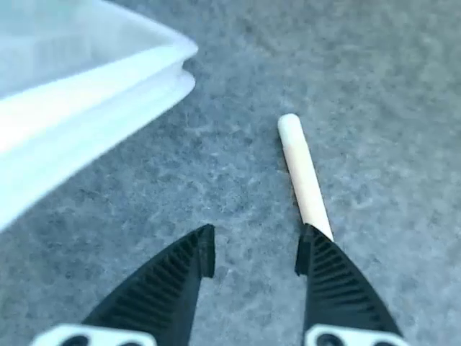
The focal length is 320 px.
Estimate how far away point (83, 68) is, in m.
0.170
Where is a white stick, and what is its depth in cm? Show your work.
Pixel: (302, 174)
Edge pixels: (292, 182), (316, 175)
Size in pixels = √((316 − 292)² + (182 − 175)²) = 25 px
Physical size ≈ 1.2 cm
Depth = focal length × physical size / size in pixels = 320 × 1.2 / 25 = 15.4 cm
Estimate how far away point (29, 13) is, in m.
0.171
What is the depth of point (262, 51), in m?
0.169
